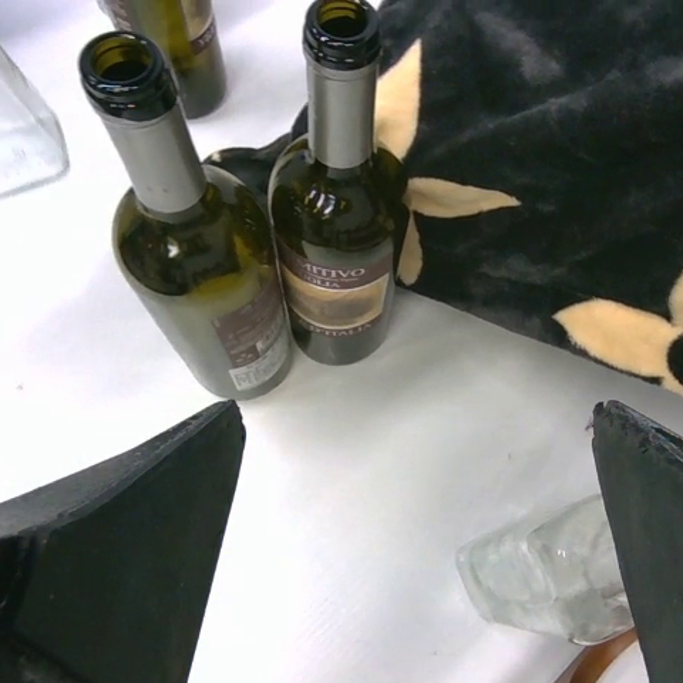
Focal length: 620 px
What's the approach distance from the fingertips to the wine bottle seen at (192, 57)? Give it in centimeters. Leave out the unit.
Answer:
39.6
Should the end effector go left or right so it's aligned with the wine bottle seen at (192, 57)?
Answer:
left
